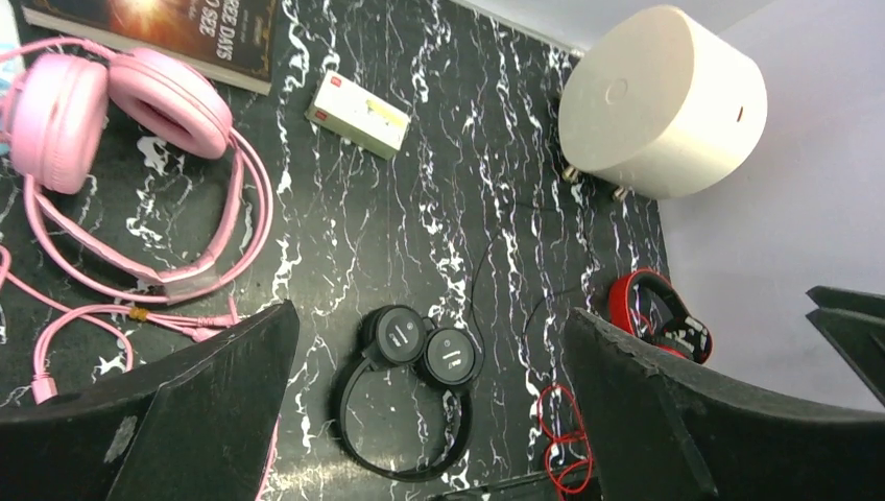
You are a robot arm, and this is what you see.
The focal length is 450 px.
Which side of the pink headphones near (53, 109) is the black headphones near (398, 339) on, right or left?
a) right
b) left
a) right
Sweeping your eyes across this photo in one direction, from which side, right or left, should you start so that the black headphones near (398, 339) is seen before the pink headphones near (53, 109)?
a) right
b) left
a) right
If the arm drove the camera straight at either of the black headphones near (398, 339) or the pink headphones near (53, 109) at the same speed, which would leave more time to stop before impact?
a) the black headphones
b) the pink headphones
a) the black headphones
